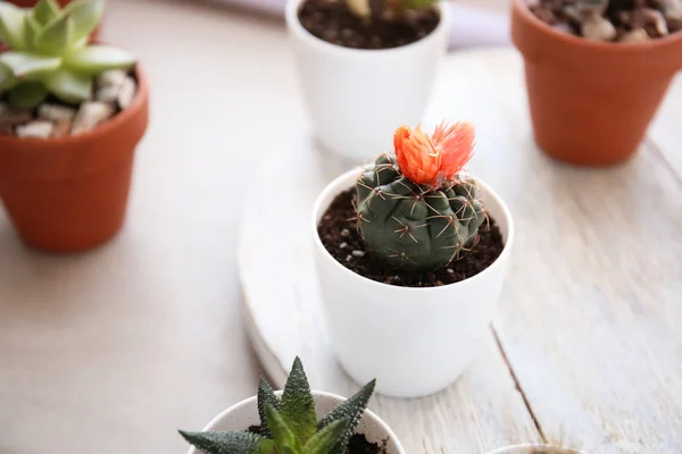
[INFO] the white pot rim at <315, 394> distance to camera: 15.5 inches
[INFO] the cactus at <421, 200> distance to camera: 15.7 inches
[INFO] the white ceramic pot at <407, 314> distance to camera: 16.2 inches
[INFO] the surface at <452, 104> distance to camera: 23.5 inches
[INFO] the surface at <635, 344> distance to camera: 18.4 inches
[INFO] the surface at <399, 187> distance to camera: 15.9 inches
